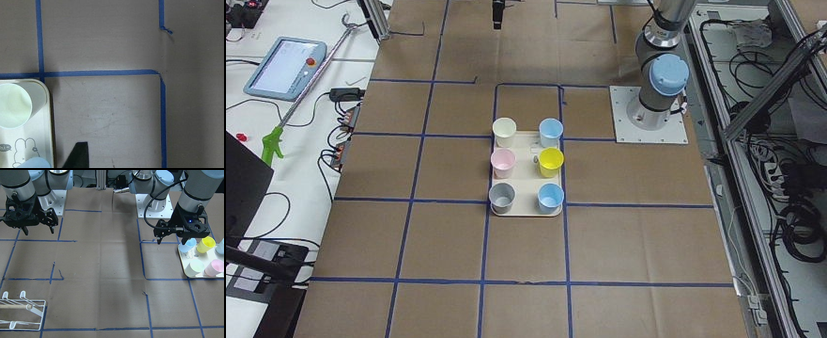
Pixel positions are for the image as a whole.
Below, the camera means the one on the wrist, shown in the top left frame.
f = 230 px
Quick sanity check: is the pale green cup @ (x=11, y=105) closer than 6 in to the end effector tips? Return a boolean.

false

